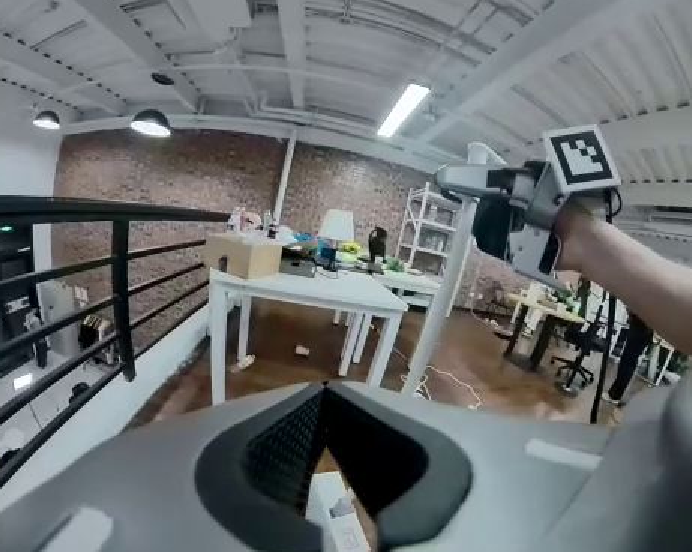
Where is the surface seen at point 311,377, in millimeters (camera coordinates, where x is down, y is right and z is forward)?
(703, -228, 1480)

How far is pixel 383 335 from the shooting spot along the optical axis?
1.010 metres

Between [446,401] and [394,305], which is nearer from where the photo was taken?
[394,305]

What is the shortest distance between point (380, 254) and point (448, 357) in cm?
136.8

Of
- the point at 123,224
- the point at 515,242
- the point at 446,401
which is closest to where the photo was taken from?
the point at 515,242

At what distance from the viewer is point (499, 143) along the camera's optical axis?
10.241 feet

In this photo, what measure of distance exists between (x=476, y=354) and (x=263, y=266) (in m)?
2.653

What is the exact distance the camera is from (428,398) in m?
1.524

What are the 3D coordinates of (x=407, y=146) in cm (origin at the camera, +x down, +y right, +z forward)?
(-214.0, 105.4, 345.6)

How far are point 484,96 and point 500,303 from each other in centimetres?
396.7

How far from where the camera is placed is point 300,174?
3.532 m

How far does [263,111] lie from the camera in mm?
2862

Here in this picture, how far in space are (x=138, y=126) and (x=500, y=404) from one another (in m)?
4.699

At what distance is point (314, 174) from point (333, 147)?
22.75 inches

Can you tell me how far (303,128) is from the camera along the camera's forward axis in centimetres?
333.4

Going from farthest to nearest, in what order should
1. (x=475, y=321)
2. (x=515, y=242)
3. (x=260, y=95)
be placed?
(x=475, y=321) > (x=260, y=95) > (x=515, y=242)

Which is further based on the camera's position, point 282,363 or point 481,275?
point 481,275

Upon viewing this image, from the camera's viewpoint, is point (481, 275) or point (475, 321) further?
point (481, 275)

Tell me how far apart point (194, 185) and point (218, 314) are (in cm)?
360.3

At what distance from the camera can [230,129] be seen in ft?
10.319

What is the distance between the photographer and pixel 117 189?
2935 millimetres

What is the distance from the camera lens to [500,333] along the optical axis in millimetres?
3433

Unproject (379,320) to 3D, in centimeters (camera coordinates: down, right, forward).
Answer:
(56.4, 42.5, 287.7)
